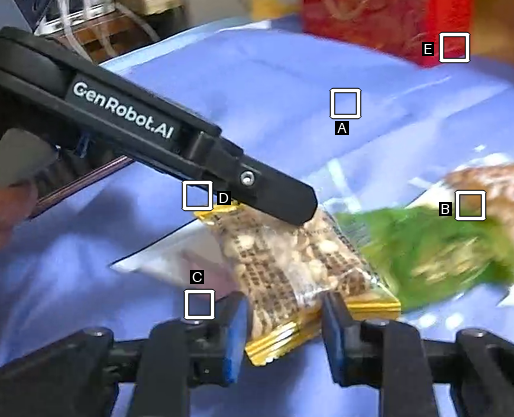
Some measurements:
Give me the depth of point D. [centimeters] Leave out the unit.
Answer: 28.5
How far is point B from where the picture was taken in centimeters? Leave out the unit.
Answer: 23.2
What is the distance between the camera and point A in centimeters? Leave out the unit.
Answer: 36.1
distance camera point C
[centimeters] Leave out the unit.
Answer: 21.3
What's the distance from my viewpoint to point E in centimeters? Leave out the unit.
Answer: 45.9
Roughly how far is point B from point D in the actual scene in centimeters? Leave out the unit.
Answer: 17.0
